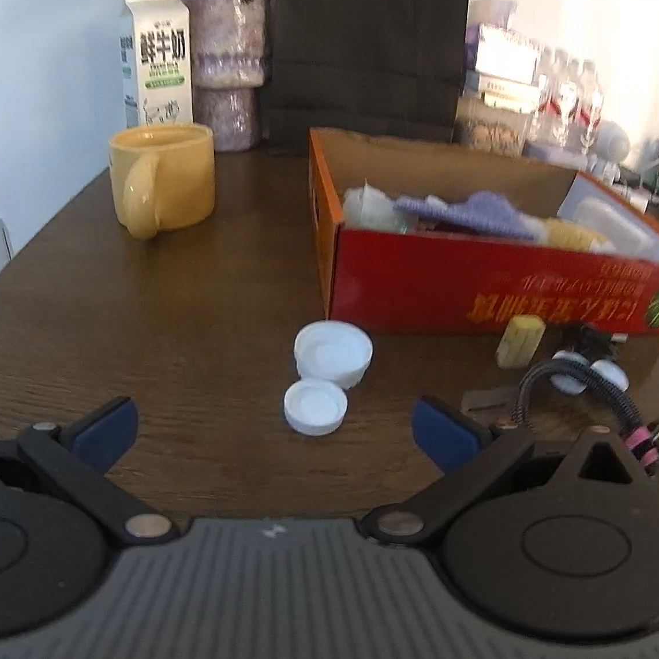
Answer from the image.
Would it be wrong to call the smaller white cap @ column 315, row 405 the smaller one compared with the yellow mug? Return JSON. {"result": "no"}
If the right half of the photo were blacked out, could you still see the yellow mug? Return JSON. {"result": "yes"}
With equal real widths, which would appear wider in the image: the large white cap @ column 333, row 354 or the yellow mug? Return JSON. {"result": "the large white cap"}
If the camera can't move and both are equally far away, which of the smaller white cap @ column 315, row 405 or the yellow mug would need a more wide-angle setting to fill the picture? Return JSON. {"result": "the yellow mug"}
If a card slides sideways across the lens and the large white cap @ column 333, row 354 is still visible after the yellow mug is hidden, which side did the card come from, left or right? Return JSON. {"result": "left"}
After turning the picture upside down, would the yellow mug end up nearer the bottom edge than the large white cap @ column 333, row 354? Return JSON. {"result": "yes"}
